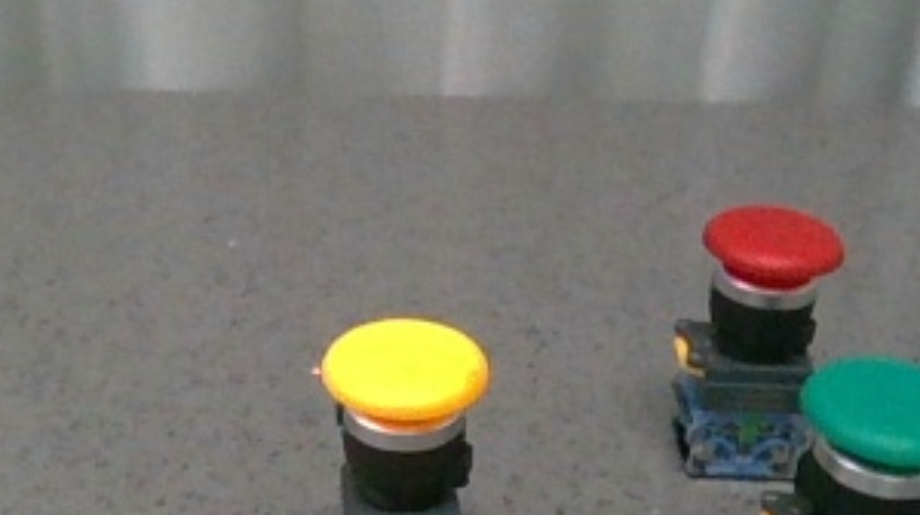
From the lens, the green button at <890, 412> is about 26 cm away.
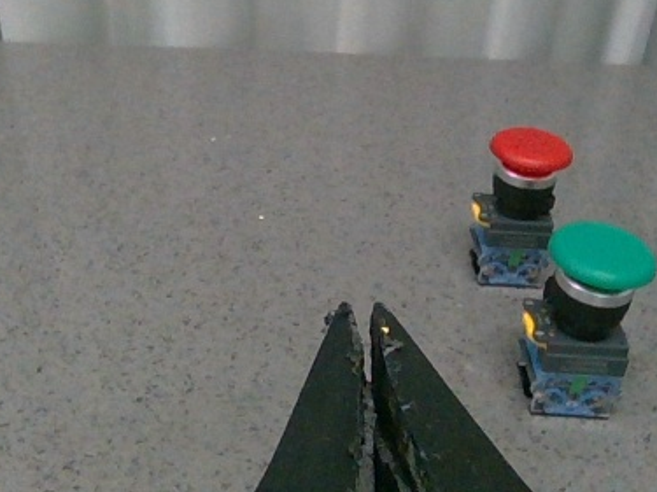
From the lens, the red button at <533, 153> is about 33 cm away.
